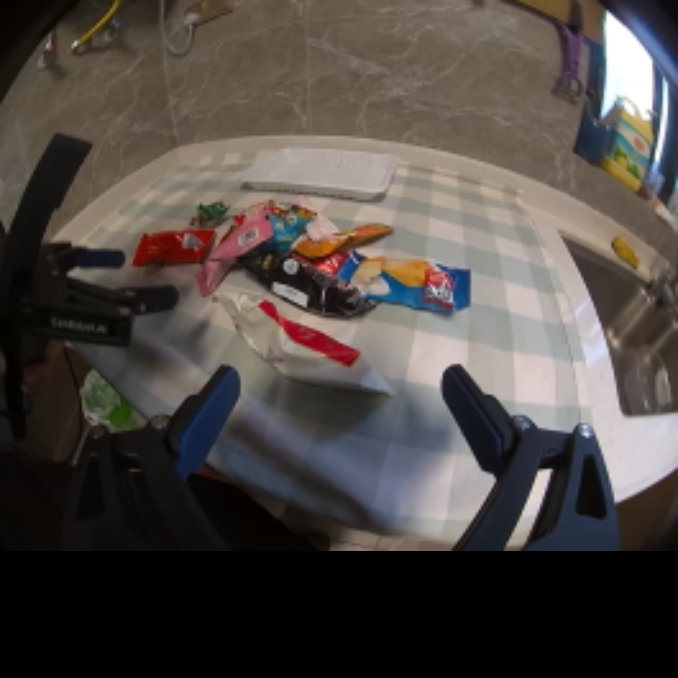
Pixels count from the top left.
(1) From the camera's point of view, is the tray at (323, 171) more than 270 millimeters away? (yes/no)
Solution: Yes
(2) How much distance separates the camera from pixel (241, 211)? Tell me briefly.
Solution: About 367 millimeters.
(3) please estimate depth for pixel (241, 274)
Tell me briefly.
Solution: About 285 millimeters from the camera.
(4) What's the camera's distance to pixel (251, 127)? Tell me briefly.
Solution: Maybe 537 millimeters.
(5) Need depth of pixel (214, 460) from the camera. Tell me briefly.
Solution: It's roughly 149 millimeters from the lens.
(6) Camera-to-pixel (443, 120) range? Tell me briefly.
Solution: Somewhere near 412 millimeters.
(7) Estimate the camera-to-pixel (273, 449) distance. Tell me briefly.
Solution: 159 millimeters, roughly.
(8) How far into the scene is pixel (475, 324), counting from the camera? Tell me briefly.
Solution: Pixel (475, 324) sits about 235 millimeters away.
